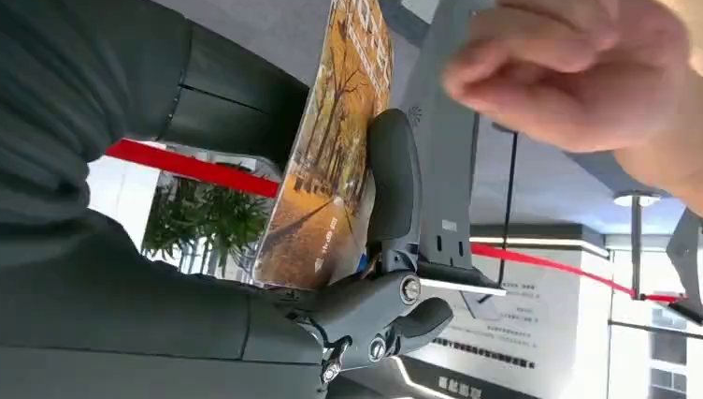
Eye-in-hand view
<question>Estimate the distance that separates point (495, 129) and point (445, 367). I need it in m. No need to be exact. Reply in plain English.</question>
<answer>About 3.9 m, straight-line.</answer>
<question>How much distance separates the camera from point (456, 376) (m)? No need to be exact. Reply in plain English.</question>
<answer>Close to 5.2 m.</answer>
<question>Tell me the distance from the viewpoint to point (445, 277). I need it in m. No need to be exact. Reply in plain English.</question>
<answer>1.2 m or so.</answer>
<question>Of point (445, 367) and point (559, 298), which sits deeper in the scene? Reply in plain English.</question>
<answer>Point (445, 367) is the more distant one.</answer>
<question>How far does the camera sit from point (595, 263) (m)? No need to be exact. Reply in plain English.</question>
<answer>Close to 4.6 m.</answer>
<question>Tell me how far into the scene point (495, 129) sits, measured from the camera. I need it in m. No need to be exact. Reply in plain English.</question>
<answer>Somewhere near 2.6 m.</answer>
<question>Depth reading at point (303, 64) (m)? No need to be exact. Reply in plain English.</question>
<answer>2.2 m.</answer>
<question>Point (456, 376) is how far from point (445, 277) (m)? No need to be exact. Reply in plain English.</question>
<answer>Straight line: 4.7 m.</answer>
